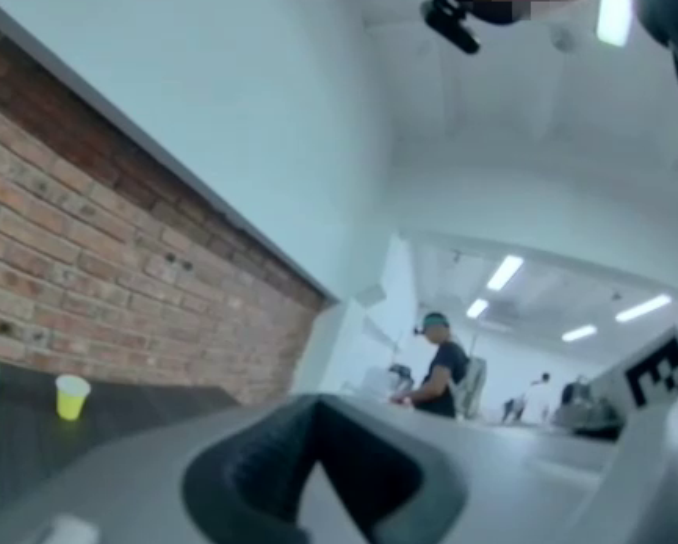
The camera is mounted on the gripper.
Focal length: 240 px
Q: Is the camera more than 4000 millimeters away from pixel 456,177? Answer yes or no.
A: no
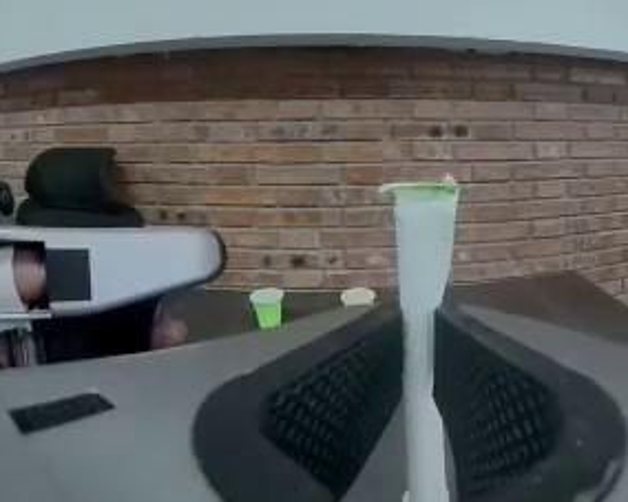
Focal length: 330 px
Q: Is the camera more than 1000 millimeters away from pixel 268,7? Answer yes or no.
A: no
